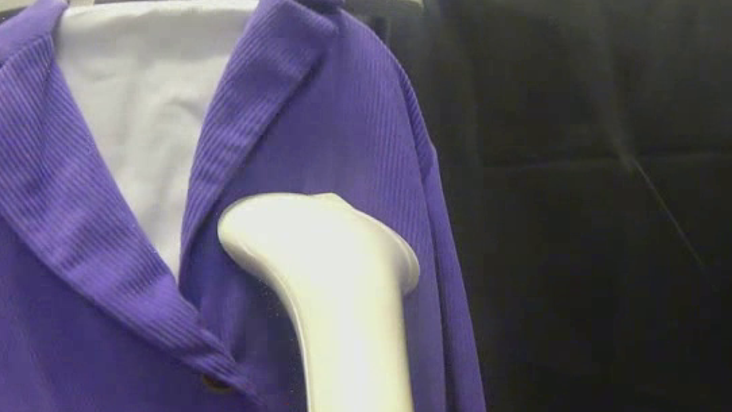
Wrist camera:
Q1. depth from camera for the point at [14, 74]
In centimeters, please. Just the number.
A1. 18.6

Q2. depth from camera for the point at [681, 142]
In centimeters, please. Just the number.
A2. 48.8

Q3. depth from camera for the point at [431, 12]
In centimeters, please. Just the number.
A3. 104.9

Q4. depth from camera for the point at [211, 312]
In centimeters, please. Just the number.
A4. 22.7

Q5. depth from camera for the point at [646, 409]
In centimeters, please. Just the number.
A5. 49.1

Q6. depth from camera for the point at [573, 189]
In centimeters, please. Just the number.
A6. 66.3

